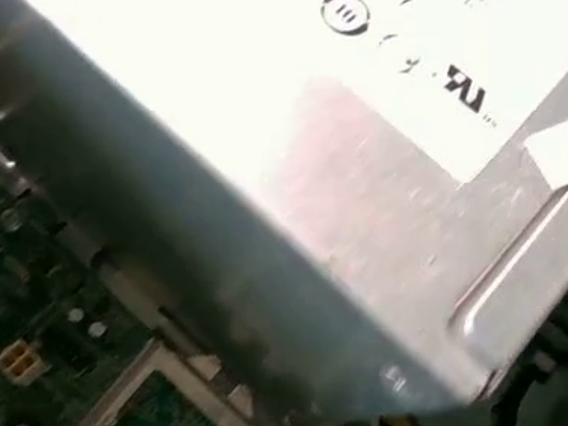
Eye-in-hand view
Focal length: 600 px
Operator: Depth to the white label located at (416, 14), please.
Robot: Looks like 7.7 cm.
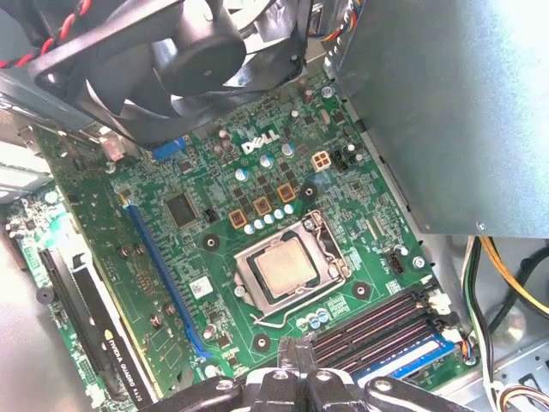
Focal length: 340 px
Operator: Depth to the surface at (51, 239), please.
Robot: Looks like 22.9 cm.
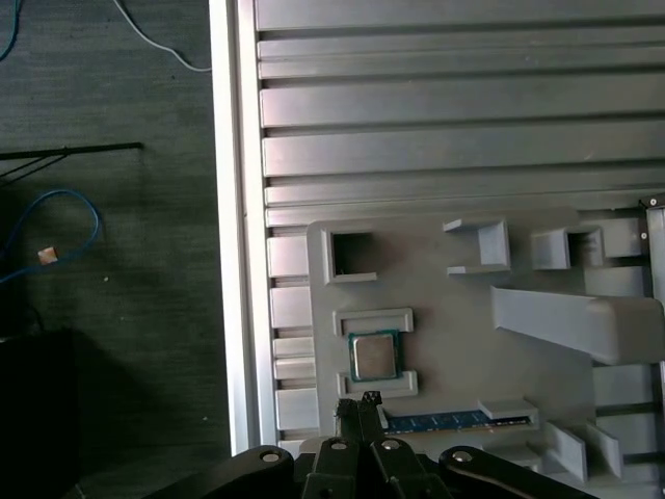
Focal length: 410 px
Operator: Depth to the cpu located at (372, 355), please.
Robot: Looks like 30.5 cm.
